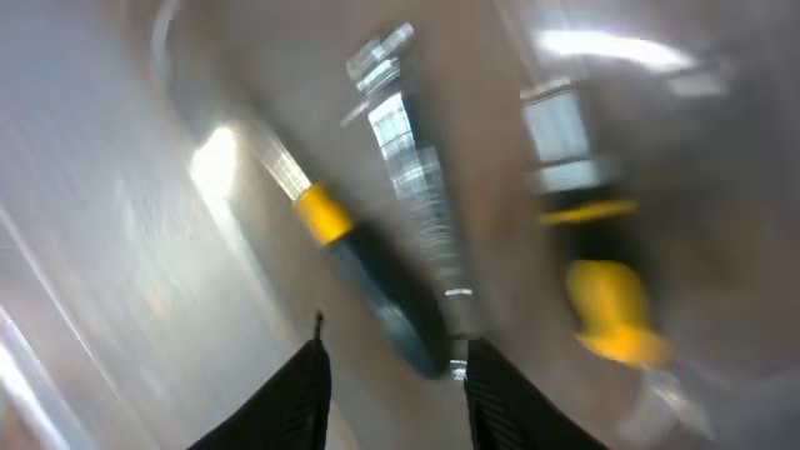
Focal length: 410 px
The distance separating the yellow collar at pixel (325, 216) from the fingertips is 0.100 m.
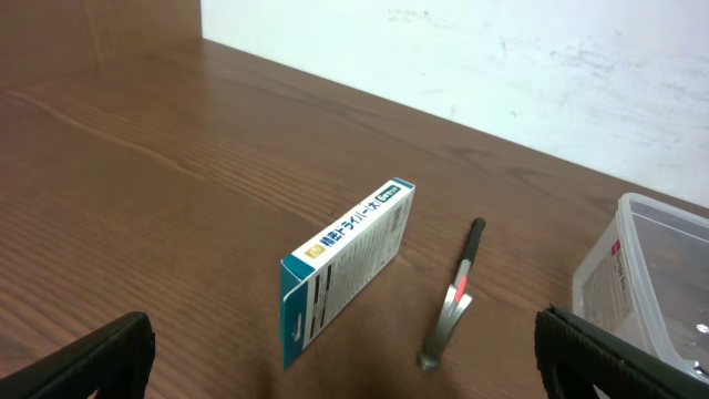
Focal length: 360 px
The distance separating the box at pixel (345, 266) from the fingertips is 0.146 m.
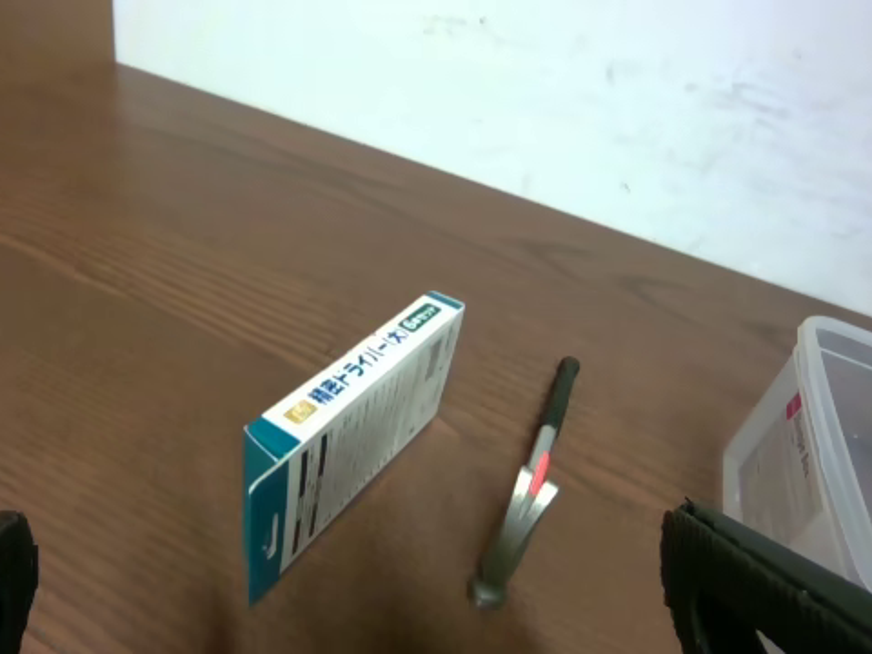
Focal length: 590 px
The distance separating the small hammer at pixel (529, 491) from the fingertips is 0.187 m.
